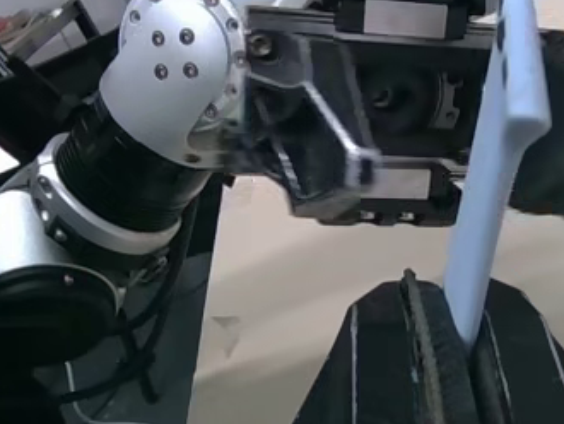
Find the depth of pixel (445, 182).
A. 5 cm
B. 17 cm
C. 29 cm
D. 10 cm

B.

what depth is pixel (144, 111) at
A. 24 cm
B. 48 cm

A.

Tell me the distance between pixel (445, 182) and pixel (523, 57).
A. 42 cm
B. 20 cm
C. 87 cm
D. 10 cm

D.

